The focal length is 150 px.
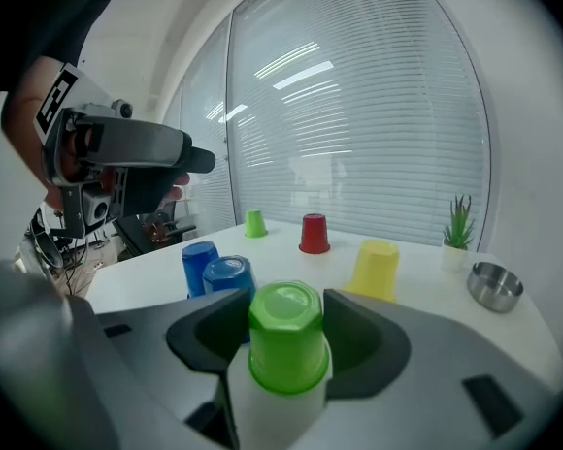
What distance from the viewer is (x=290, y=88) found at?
0.44m

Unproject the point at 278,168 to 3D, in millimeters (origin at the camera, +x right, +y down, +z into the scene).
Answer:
(-15, -239, 591)

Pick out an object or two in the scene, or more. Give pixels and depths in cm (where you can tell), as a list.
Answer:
- small potted plant [458,232]
- metal bowl [493,286]
- green cup [286,354]: 7.0 cm
- red cup [314,232]: 30.4 cm

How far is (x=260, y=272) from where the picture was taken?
0.869ft

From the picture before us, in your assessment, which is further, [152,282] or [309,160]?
[309,160]

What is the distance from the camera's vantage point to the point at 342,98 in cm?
35.7

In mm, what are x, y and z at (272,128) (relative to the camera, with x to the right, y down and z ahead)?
(-41, -409, 550)

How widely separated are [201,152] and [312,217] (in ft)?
0.77

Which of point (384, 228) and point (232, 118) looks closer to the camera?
point (384, 228)

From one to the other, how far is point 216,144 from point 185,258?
35.51 inches

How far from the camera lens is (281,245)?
0.37 m

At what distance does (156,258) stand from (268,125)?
2.076 ft

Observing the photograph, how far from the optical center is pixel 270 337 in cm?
7.1

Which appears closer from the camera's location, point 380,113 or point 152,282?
point 152,282

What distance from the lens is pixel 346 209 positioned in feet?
1.54

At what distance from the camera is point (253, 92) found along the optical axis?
1.792 feet

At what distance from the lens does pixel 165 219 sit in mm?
1286

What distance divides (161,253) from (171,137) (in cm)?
40.9
